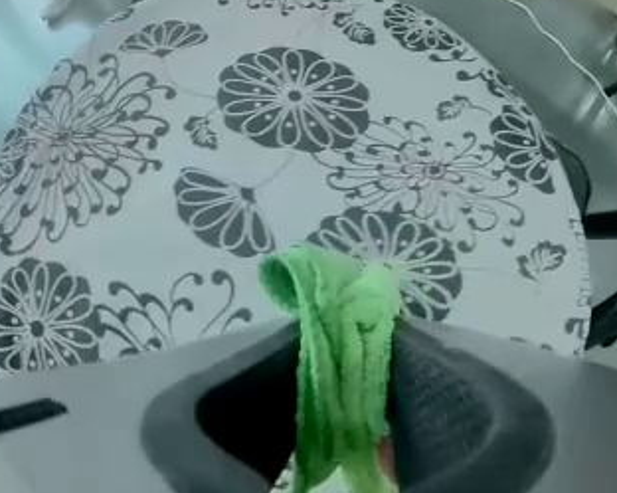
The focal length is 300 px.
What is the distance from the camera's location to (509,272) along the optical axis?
0.506 ft

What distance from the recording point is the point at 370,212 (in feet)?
0.560

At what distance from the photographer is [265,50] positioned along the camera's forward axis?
0.190 m

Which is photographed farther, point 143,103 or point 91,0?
point 91,0

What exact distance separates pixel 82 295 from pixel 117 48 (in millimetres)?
184

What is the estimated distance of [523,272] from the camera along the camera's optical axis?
15.3 cm

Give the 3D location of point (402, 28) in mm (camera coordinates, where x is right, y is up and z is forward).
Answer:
(71, 169, 186)

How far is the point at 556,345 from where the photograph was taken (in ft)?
0.470

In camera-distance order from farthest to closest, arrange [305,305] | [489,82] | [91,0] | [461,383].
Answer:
[91,0], [489,82], [305,305], [461,383]

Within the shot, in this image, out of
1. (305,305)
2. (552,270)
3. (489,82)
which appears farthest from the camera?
(489,82)

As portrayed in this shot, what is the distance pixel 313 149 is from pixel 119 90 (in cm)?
15.3

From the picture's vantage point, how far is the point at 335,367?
10.4 cm

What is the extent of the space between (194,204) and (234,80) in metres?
0.092

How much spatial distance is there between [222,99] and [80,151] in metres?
0.106

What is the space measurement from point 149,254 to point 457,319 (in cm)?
17.4

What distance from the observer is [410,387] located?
0.306ft

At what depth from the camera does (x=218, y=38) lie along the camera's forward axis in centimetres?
19.2

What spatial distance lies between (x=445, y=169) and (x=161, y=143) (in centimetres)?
18.4

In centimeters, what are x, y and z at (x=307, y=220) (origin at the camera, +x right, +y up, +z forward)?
(-0.1, 1.4, 17.2)

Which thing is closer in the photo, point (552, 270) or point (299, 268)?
point (299, 268)

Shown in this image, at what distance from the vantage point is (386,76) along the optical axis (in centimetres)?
18.4

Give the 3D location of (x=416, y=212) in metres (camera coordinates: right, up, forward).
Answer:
(0.063, 0.018, 0.168)
